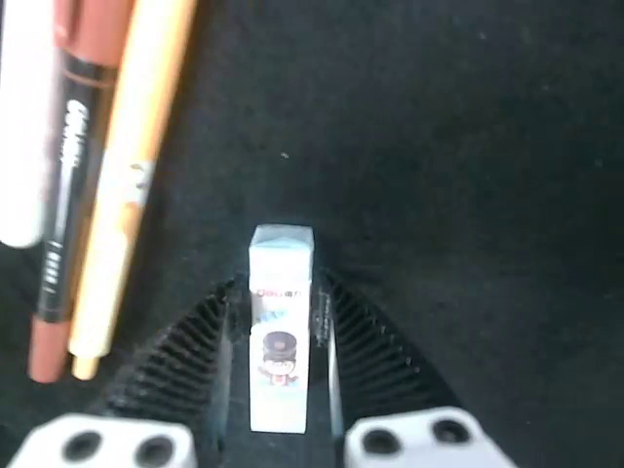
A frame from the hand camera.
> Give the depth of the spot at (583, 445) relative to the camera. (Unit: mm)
160 mm
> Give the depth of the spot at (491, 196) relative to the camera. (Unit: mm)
118 mm
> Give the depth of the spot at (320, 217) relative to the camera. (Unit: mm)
123 mm
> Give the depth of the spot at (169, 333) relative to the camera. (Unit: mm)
99 mm
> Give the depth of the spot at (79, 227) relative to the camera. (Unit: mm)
121 mm
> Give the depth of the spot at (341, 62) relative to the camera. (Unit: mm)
105 mm
